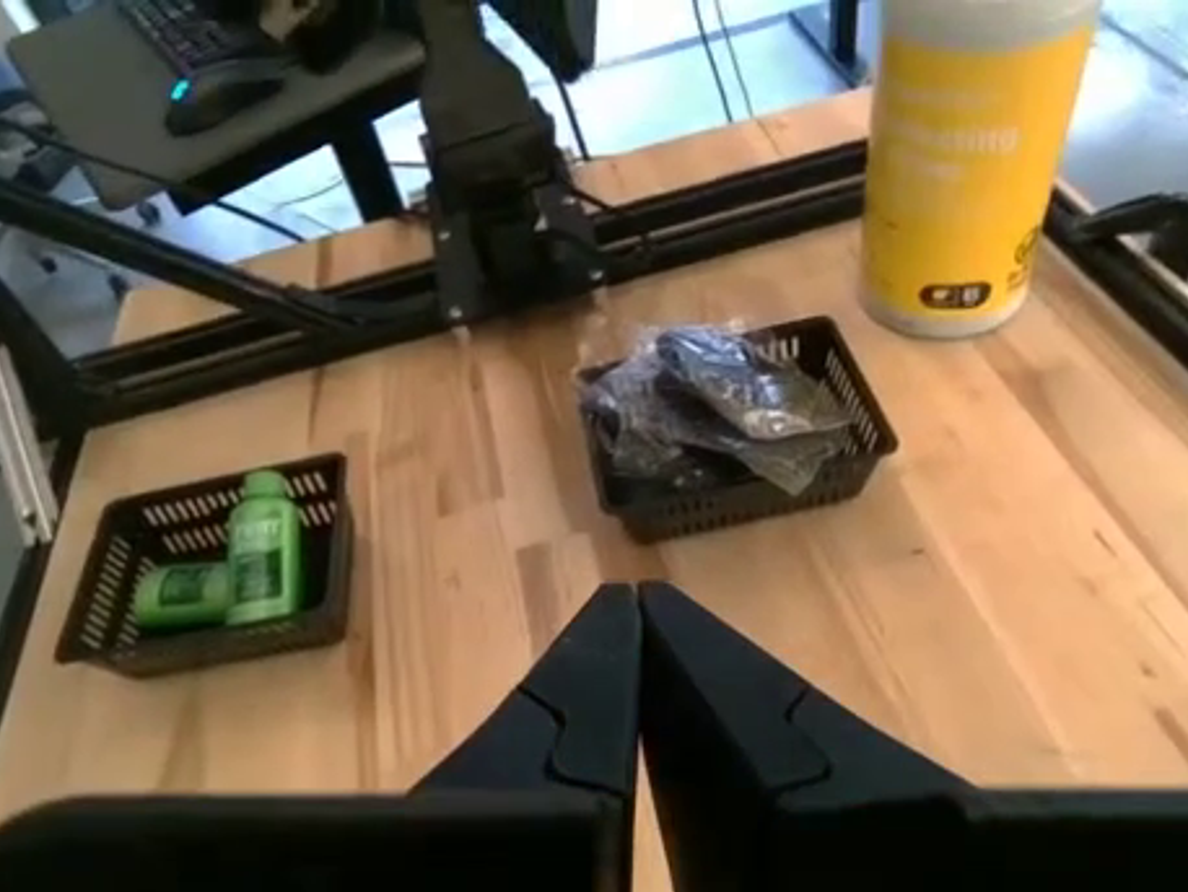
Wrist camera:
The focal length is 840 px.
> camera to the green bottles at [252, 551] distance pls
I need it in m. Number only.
0.465
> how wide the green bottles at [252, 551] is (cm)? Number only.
4.0
